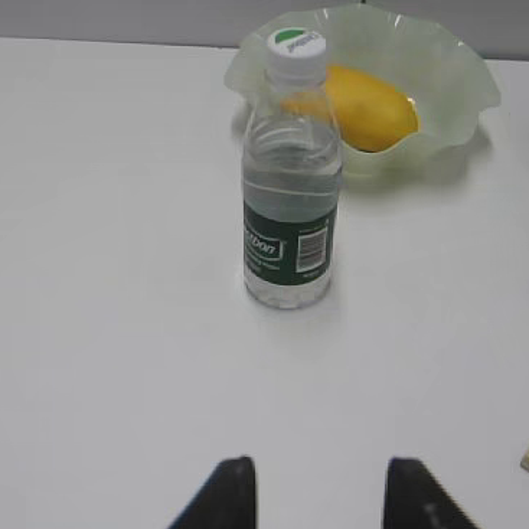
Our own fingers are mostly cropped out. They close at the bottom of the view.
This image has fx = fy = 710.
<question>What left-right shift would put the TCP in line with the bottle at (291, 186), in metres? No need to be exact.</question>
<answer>0.01 to the left</answer>
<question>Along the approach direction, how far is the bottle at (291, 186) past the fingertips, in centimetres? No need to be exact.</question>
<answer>30</answer>
